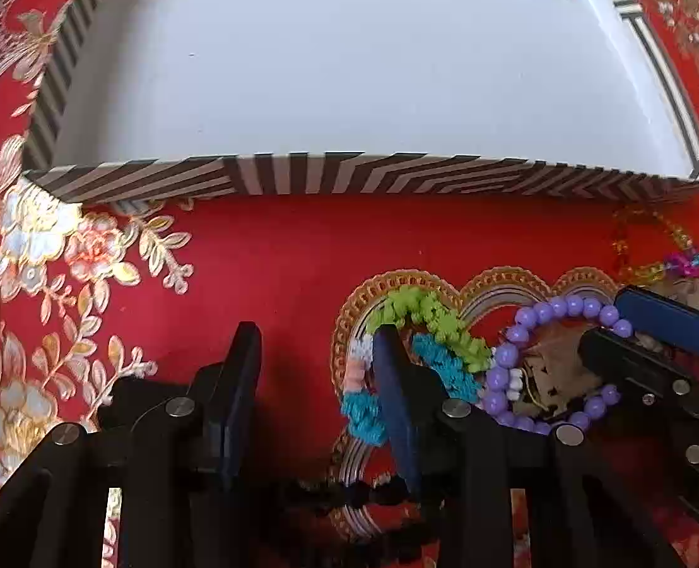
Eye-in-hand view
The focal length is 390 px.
Point (489,147) farther than point (99,142) by?

About 2.6 cm.

Depth estimate for point (400,302), please.

About 13.7 cm.

Not the pixel distance, the real one: how far is point (489,147) from point (99,142)?

About 17.1 cm.

does the camera sit more than 20 cm from point (433,414)
True or false?

False.

I'd like to know the distance between point (568,130) and point (433,414).

About 16.5 cm.

How far does point (23,430) lie from the point of view of this shot?

About 11.8 cm.

